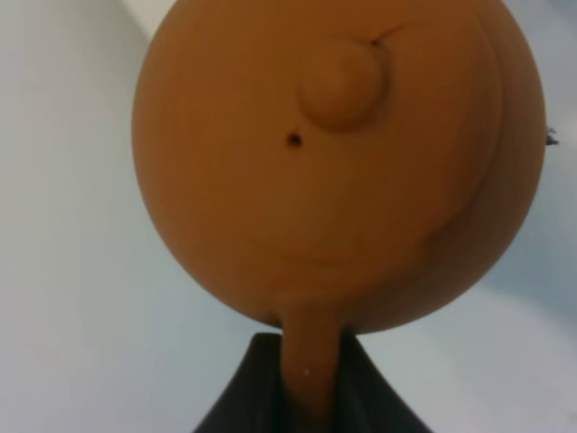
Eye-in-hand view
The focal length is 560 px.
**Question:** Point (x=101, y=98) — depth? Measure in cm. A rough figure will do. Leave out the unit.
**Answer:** 40

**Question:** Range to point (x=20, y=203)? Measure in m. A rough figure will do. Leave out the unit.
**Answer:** 0.36

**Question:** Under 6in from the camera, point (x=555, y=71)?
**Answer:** no

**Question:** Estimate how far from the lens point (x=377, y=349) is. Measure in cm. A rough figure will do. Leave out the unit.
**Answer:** 35

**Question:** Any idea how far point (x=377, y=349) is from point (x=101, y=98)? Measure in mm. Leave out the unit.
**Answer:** 255

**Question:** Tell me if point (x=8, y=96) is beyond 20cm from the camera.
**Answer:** yes

